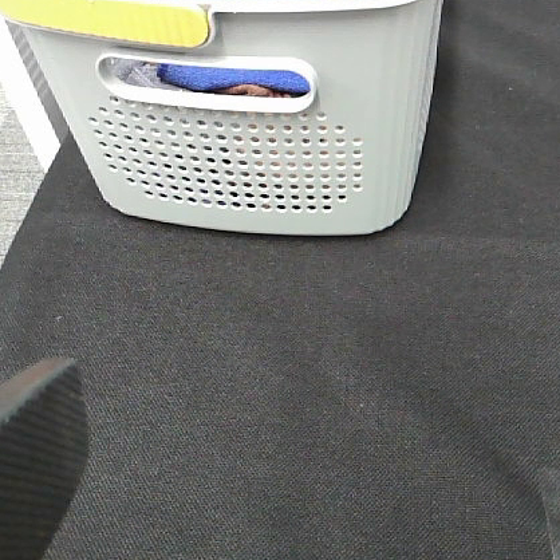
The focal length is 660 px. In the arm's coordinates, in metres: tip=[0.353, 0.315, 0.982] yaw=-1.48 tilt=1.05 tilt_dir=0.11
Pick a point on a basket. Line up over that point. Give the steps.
Basket: at (261, 141)
Where the gripper would land: below the image
Offset right in the image ≈ -0.054 m
Offset up in the image ≈ 0.239 m
Image right, in the arm's axes = (cos(yaw), sin(yaw)) = (cos(-1.48), sin(-1.48)) = (0.091, -0.996)
Image up, in the arm's axes = (-sin(yaw), cos(yaw)) = (0.996, 0.091)
Move = offset right × image right + offset up × image up = -0.054 × (0.091, -0.996) + 0.239 × (0.996, 0.091) = (0.233, 0.076) m
Goal = tip + move = (0.353, 0.315) + (0.233, 0.076) = (0.586, 0.391) m
Distance to move = √(0.233² + 0.076²) = 0.245 m
Lined up already (within 0.02 m)? 0.245 ≥ 0.02, so no
